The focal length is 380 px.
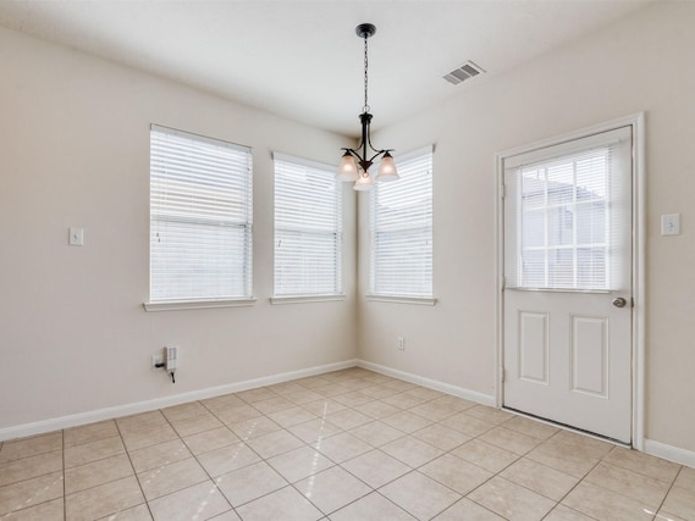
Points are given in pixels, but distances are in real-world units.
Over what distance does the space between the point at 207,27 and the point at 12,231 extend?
193 cm

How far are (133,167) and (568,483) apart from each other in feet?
12.0

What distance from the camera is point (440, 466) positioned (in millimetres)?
2274

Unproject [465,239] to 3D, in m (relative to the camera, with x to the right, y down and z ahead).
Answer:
(1.07, -0.19, 3.50)

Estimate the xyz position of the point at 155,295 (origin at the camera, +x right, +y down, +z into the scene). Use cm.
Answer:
(-163, 30, 318)

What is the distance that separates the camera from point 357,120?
4150mm

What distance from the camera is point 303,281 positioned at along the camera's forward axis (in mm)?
4178

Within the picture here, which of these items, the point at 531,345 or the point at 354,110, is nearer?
the point at 531,345

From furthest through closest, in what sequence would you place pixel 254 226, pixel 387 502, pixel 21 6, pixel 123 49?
pixel 254 226 > pixel 123 49 > pixel 21 6 > pixel 387 502

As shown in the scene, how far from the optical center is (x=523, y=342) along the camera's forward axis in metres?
3.11

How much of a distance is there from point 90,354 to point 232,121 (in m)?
2.36

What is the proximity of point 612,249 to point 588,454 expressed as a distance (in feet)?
4.38

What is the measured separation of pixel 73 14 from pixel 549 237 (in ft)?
12.0

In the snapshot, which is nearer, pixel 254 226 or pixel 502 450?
pixel 502 450

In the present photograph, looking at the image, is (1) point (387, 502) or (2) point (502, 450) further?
(2) point (502, 450)

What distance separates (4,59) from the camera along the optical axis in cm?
254

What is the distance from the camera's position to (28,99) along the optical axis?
104 inches

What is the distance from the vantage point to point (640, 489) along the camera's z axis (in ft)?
6.76

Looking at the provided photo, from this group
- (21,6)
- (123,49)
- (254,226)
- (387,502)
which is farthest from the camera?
(254,226)

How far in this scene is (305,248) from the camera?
4.21 m

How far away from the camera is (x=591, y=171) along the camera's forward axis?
9.02 feet

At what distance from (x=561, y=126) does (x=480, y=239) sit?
1.05 meters

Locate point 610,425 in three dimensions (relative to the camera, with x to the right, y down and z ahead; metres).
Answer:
(1.76, 1.11, 2.62)
